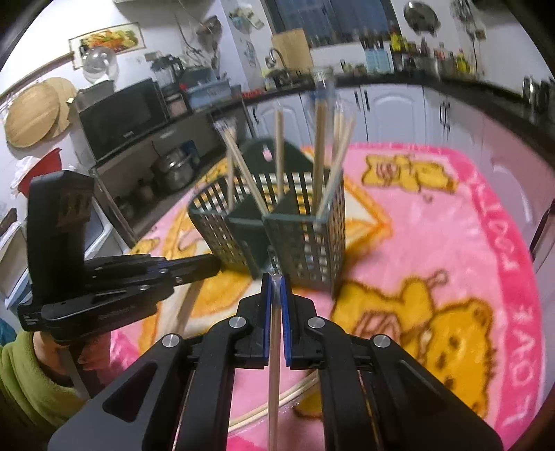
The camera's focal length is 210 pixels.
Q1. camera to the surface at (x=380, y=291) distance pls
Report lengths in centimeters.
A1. 21.3 cm

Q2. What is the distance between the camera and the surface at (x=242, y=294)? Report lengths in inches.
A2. 10.5 in

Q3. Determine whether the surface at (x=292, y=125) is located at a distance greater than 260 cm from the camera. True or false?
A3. false

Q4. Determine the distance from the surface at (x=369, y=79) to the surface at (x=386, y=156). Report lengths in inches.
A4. 36.5 in

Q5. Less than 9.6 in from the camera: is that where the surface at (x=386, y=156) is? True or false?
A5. false

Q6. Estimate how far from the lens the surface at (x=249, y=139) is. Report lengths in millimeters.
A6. 1591 mm

